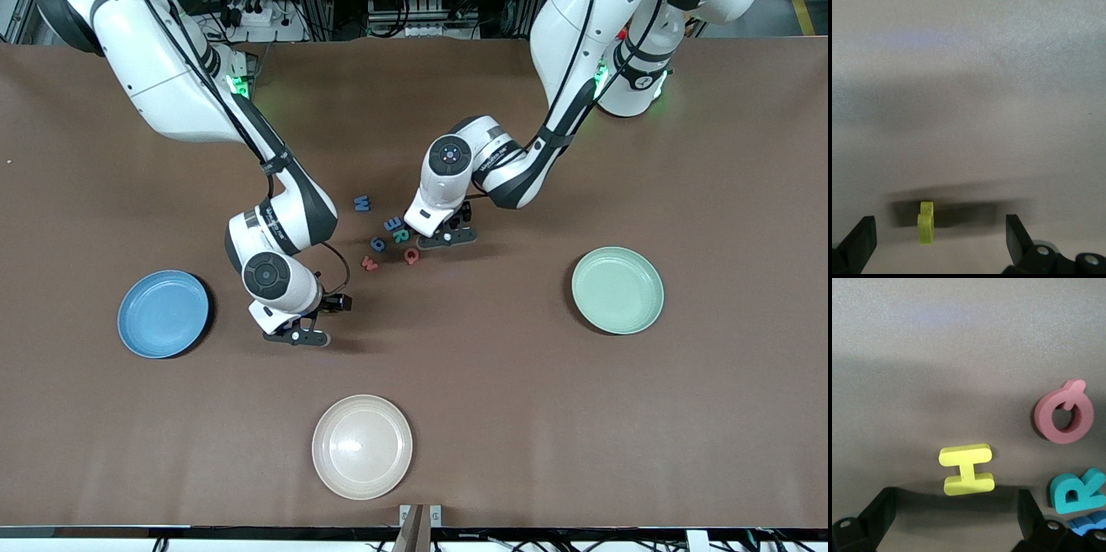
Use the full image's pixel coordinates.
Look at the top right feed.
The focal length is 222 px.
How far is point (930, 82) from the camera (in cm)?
13.6
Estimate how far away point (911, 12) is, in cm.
12.5
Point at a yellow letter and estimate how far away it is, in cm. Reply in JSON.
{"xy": [925, 221], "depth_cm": 13.9}
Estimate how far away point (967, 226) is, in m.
0.164
